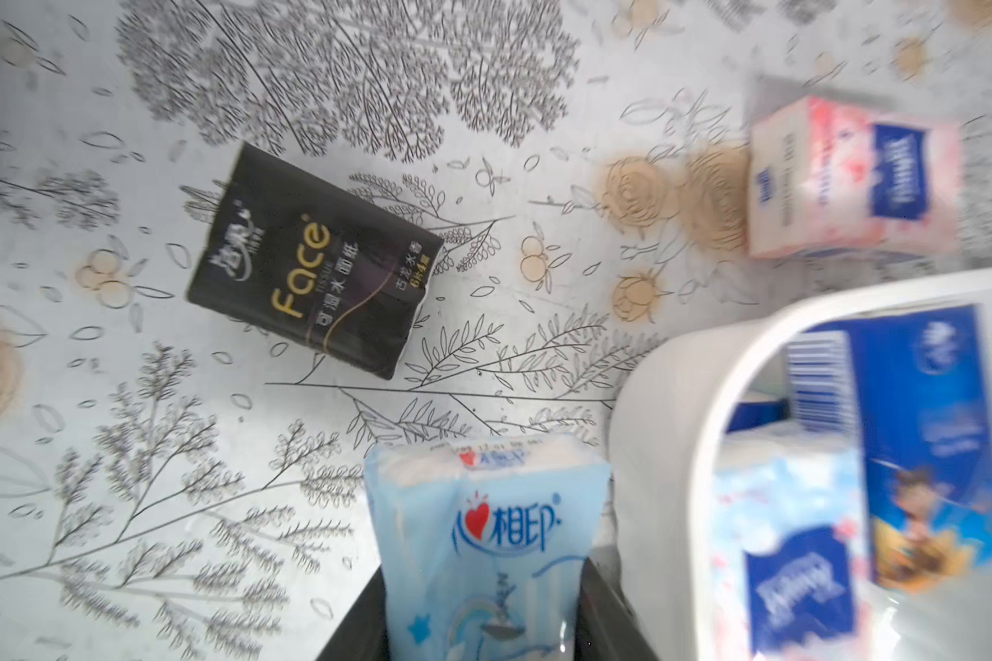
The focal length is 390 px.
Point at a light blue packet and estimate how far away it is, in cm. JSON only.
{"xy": [484, 511], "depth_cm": 7.5}
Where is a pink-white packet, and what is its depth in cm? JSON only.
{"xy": [856, 175], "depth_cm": 14.3}
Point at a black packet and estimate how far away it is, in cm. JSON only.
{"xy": [315, 264], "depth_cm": 11.4}
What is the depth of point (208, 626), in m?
0.136
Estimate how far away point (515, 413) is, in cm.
15.3
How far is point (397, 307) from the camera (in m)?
0.121
